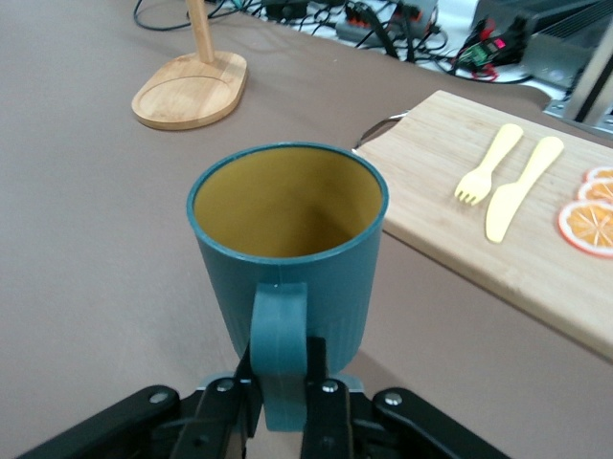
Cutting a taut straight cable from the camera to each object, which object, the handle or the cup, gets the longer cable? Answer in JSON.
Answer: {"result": "the cup"}
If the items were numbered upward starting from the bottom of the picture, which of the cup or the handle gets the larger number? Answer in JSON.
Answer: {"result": "the cup"}
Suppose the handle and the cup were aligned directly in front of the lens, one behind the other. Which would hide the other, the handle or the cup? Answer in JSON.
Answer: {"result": "the handle"}
